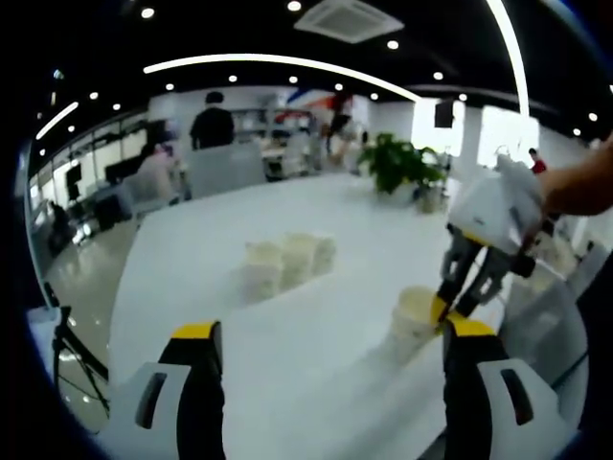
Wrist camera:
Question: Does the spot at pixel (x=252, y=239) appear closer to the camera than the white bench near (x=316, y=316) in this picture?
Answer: nope

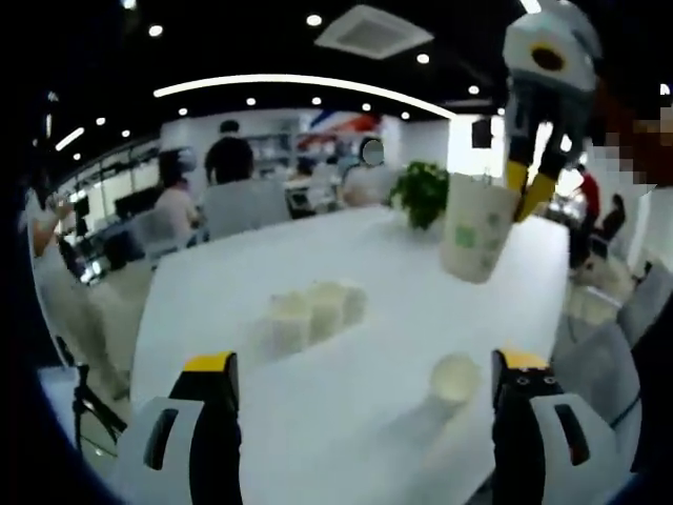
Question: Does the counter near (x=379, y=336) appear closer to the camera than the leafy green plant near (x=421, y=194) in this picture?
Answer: yep

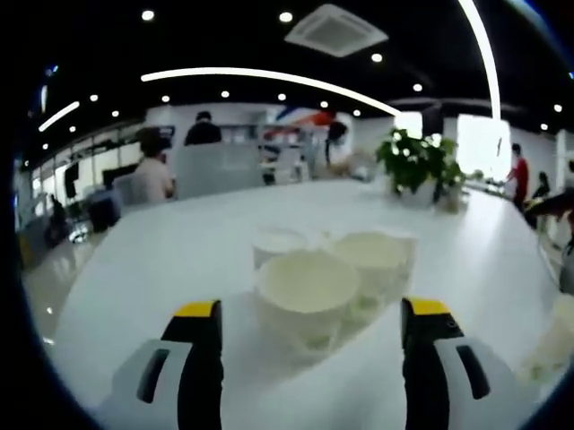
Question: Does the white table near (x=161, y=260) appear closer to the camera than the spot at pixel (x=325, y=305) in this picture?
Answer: nope

